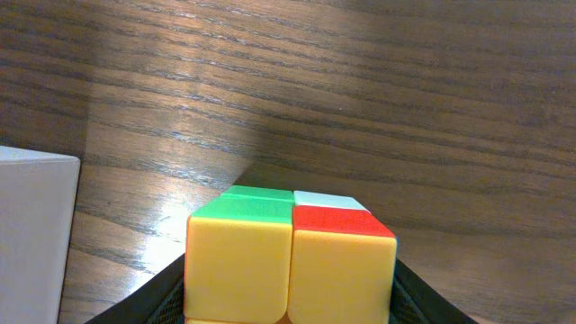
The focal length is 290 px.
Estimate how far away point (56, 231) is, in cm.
10.7
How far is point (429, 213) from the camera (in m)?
0.121
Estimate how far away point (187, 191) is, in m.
0.117
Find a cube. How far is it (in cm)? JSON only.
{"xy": [345, 244], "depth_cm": 6.9}
